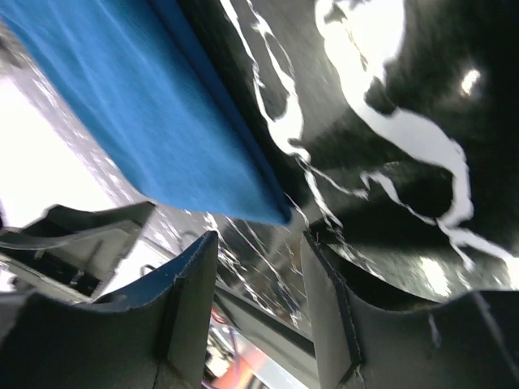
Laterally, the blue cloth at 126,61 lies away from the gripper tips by 0.054 meters to the left.
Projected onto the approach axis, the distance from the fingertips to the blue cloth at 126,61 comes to 0.047 meters.
